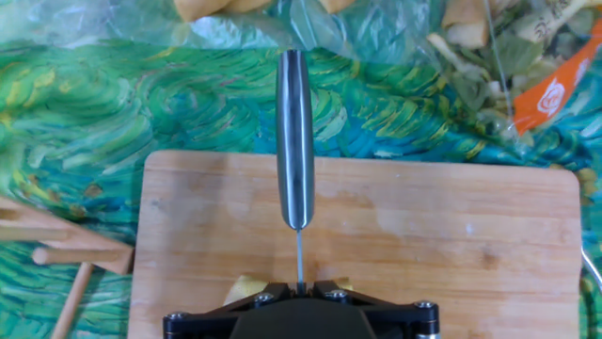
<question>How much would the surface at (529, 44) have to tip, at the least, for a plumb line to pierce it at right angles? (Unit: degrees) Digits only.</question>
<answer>25</answer>
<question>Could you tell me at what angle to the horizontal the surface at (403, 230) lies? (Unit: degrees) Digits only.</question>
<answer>0</answer>
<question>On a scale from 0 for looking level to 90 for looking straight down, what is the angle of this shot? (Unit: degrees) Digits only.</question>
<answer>81</answer>
